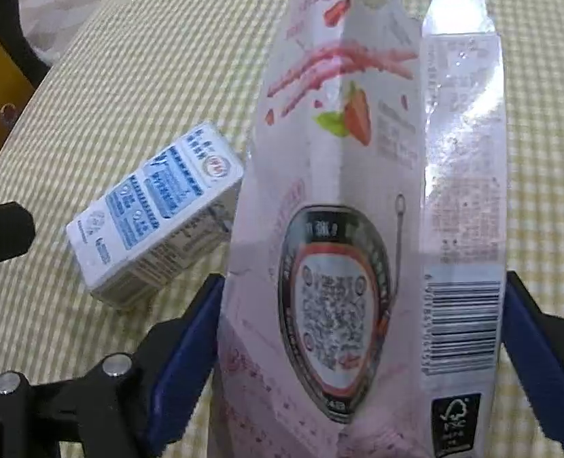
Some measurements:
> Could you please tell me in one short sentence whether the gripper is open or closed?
The gripper is open, with its fingers on either side of a carton.
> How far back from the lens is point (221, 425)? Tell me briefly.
Close to 0.103 m.
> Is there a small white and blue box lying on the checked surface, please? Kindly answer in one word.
Yes
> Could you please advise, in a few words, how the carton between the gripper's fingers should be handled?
Gently, without squeezing hard.
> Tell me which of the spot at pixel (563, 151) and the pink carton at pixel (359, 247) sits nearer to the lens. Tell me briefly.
The pink carton, it seems.
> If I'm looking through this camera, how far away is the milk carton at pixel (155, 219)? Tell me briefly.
Approximately 0.207 m.
